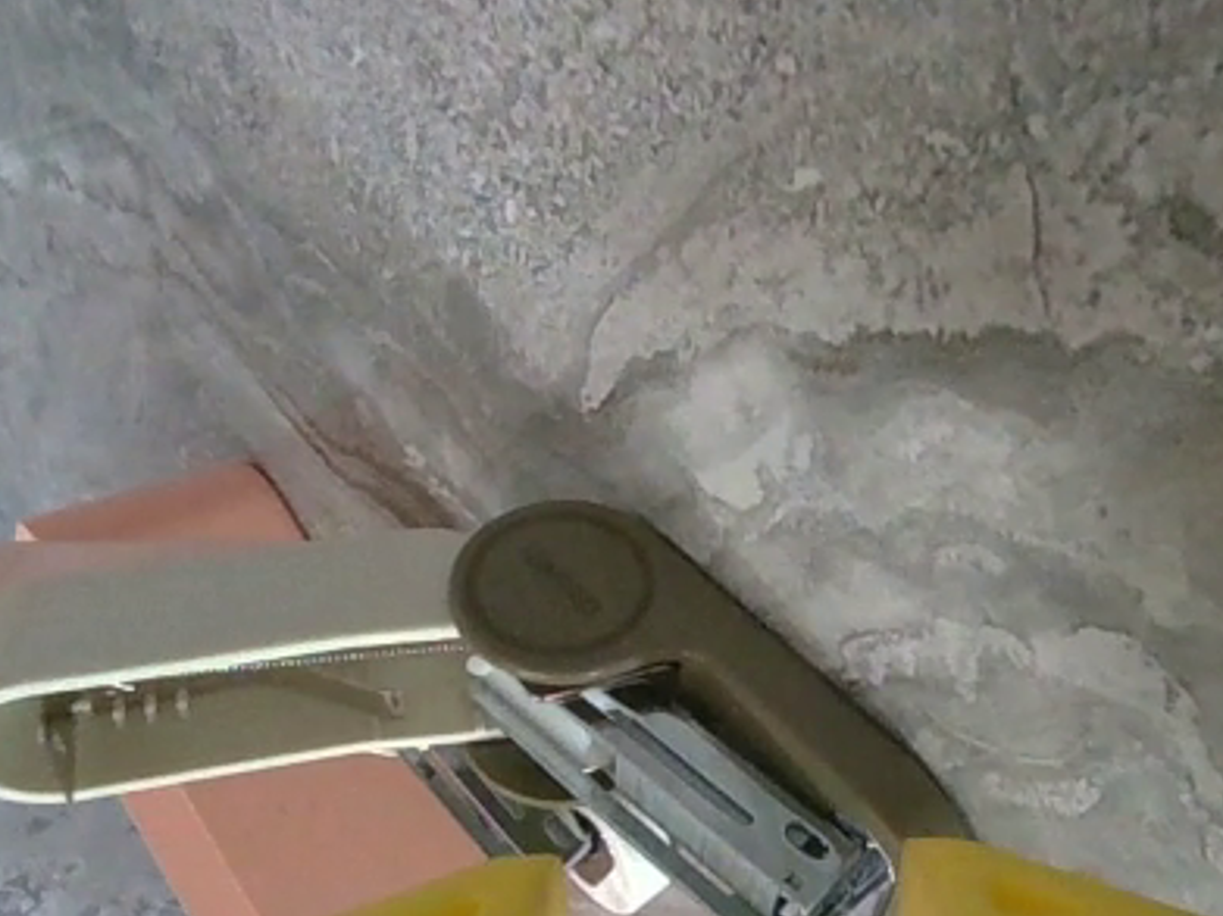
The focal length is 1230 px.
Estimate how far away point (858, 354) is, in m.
0.11
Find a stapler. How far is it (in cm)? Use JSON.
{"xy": [567, 676], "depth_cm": 12.9}
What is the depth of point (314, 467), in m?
0.23
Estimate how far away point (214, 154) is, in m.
0.20
